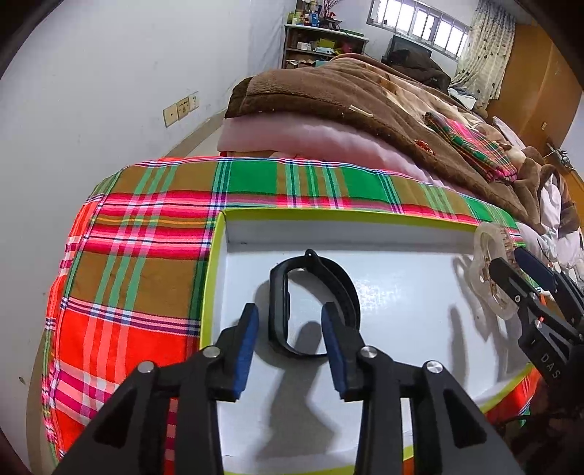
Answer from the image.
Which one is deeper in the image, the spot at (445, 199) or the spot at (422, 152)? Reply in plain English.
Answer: The spot at (422, 152) is deeper.
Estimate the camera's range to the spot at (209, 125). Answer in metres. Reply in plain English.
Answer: Roughly 1.080 m from the viewpoint.
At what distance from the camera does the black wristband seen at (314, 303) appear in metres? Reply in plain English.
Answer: The camera is 0.139 m from the black wristband seen at (314, 303).
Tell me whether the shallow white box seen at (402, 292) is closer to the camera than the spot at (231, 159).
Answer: Yes
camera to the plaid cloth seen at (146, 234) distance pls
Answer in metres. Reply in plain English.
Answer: About 0.153 m.
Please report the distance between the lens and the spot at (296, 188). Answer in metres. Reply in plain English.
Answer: 0.194 m.
